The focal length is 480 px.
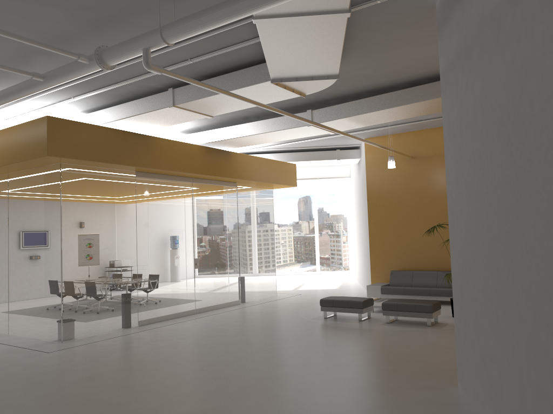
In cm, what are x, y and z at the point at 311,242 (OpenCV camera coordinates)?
(158, 161, 2174)

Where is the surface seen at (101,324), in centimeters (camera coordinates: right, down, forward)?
(-340, 230, 932)

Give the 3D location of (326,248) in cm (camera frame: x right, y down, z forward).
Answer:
(229, 189, 2167)

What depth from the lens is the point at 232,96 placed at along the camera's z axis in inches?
263

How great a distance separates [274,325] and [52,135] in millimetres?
5426

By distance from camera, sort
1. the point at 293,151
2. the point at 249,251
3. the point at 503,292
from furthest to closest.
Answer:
the point at 293,151 → the point at 249,251 → the point at 503,292

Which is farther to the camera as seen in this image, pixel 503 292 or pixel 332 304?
pixel 332 304

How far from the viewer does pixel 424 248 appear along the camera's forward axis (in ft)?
41.7

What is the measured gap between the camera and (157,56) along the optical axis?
23.2ft

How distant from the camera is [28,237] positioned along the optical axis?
9.36m

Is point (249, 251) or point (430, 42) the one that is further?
point (249, 251)

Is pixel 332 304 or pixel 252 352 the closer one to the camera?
pixel 252 352

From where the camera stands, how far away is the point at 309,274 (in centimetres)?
2163

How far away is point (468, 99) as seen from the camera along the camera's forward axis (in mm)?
4707

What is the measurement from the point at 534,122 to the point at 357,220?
1350 cm

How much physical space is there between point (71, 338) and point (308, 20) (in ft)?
23.1

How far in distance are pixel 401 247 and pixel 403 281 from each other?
3.27 feet

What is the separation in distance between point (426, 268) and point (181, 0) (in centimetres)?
966

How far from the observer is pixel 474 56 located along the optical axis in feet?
14.7

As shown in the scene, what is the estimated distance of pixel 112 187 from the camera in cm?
972

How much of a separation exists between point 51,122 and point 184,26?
4.32 m

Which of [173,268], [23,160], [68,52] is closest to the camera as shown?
[68,52]

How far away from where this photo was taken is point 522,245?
3.62 m
